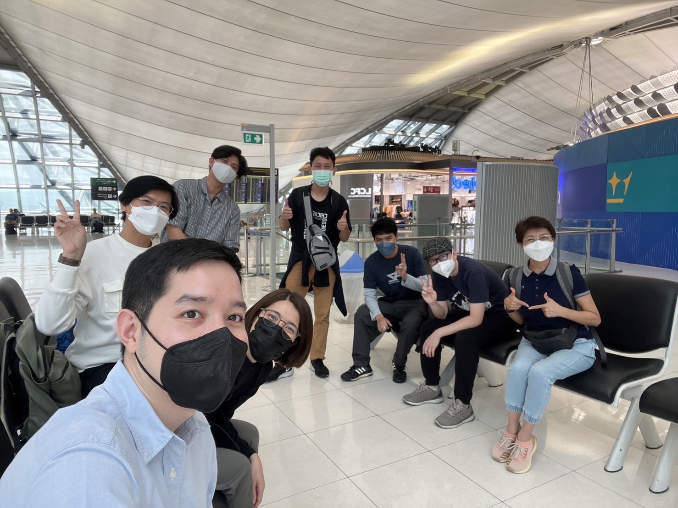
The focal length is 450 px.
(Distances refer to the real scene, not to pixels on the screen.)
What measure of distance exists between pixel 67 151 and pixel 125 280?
32.2 meters

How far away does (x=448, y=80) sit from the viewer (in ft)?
63.7

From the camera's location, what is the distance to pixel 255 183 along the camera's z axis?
6992 mm

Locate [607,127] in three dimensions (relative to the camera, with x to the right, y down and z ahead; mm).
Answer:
(6665, -3148, 11234)

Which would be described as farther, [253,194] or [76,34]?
[76,34]

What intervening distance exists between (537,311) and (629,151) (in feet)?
30.6

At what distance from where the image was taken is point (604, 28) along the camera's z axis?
1611 centimetres

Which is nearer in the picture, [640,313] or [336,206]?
[640,313]

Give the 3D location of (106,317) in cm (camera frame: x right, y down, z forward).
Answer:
(-94, 26, 182)

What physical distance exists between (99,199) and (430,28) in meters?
13.4

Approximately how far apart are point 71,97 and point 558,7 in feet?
62.0

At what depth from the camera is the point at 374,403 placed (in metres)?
3.18

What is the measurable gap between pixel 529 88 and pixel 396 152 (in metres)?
11.6

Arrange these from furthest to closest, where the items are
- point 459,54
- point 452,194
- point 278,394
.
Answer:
point 452,194, point 459,54, point 278,394

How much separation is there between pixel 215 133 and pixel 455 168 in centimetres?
1153

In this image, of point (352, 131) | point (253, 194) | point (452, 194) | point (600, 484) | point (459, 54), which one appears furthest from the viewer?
point (352, 131)

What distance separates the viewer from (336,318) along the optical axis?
5.59 metres

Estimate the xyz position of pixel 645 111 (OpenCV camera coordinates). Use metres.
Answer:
(6.74, -3.13, 9.95)

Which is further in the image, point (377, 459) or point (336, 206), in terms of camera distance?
point (336, 206)

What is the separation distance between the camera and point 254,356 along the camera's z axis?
5.74ft

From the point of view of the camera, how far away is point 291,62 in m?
13.3

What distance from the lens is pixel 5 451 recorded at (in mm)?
1456

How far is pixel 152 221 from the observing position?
6.56ft
